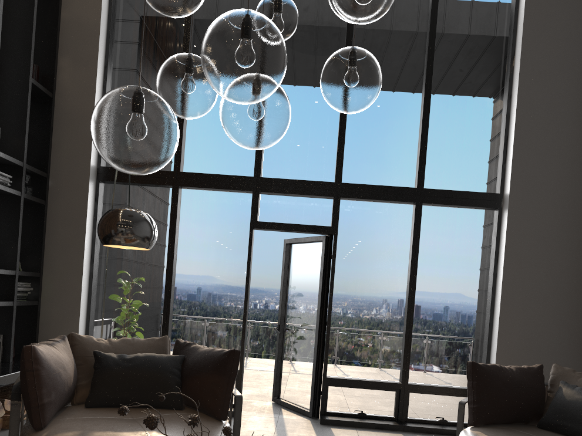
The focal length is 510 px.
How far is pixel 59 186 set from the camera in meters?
5.45

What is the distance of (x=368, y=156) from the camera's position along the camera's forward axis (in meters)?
5.66

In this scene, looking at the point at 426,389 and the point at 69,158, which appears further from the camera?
the point at 69,158

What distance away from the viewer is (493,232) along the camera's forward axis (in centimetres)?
547

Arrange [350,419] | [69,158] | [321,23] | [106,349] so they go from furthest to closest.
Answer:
[321,23]
[69,158]
[350,419]
[106,349]

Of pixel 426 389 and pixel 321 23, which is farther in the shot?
pixel 321 23

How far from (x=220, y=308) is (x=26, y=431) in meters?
2.71

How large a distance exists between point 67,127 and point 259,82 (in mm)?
4702

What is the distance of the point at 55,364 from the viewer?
311cm

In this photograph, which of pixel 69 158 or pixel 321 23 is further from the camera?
pixel 321 23

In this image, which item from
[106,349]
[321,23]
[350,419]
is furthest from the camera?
[321,23]

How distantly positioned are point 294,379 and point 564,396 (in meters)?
2.86

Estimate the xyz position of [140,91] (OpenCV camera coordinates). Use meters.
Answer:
(-0.40, -0.33, 1.44)

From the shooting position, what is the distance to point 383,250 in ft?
18.0

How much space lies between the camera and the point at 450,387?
17.0 ft

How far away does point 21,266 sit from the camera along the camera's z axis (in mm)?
5297

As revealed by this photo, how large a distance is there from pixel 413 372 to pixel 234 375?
2.54 m

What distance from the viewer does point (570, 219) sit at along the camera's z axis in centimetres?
521

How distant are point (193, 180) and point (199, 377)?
2.57 metres

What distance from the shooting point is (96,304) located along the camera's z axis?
5519 millimetres

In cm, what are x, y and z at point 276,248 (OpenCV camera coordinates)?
(-63, 137, 2308)

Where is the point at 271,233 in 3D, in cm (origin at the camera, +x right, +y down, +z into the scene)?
(-87, 70, 2322)

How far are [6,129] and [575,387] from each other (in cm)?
545
